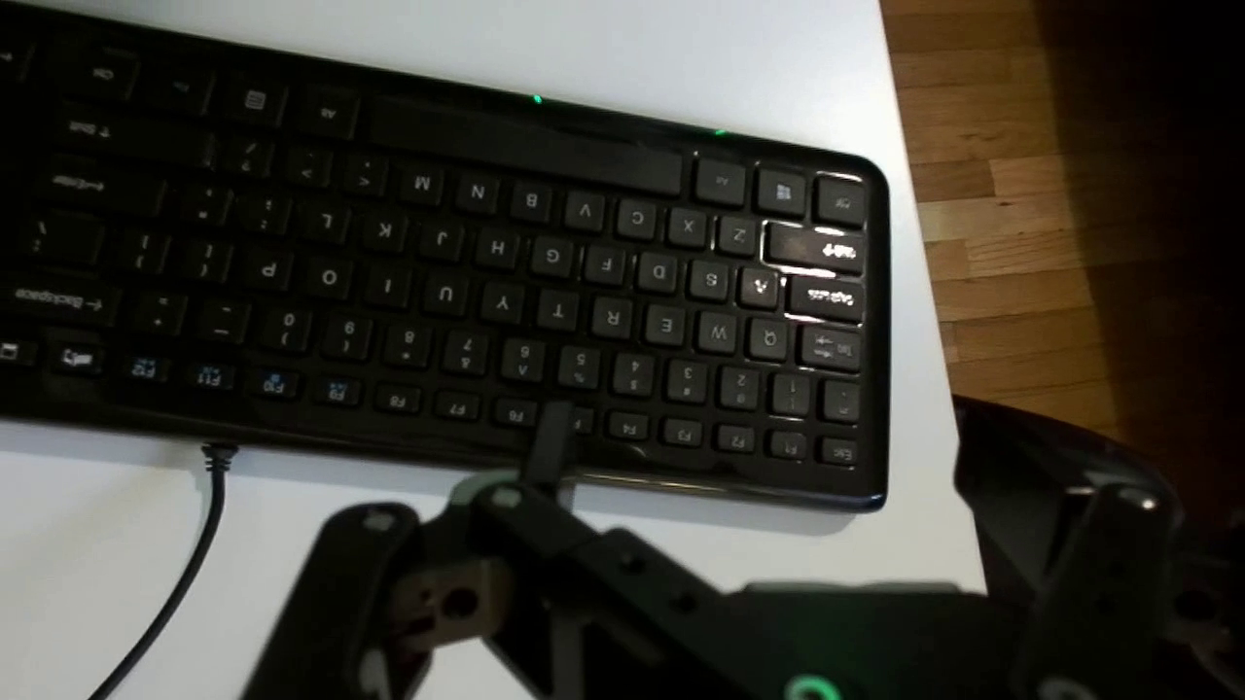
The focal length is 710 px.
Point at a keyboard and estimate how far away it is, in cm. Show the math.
Pixel: (343, 256)
Edge pixels: (418, 463), (461, 84)
Apparent size = √((461 − 418)² + (463 − 84)²) = 381 px
Actual size ≈ 13.7 cm
Depth = focal length × actual size / apparent size = 710 × 13.7 / 381 = 25.5 cm
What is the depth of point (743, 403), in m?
0.25
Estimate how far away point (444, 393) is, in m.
0.23
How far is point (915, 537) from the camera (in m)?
0.27
